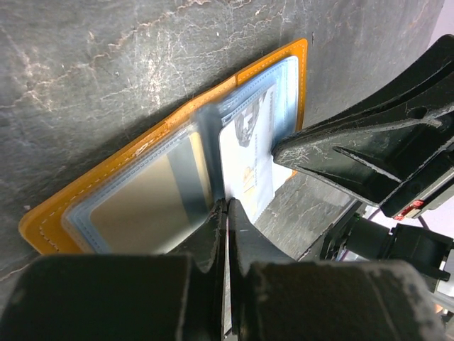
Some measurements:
If the image were flipped top to bottom before planning, on which side, right or left, would the card holder at (x=41, y=227) appear?
A: left
B: right

A: left

If this photo were printed on thin paper and viewed from the back against a light, which side would the card holder at (x=41, y=227) be on, right or left?
A: right
B: left

A: right

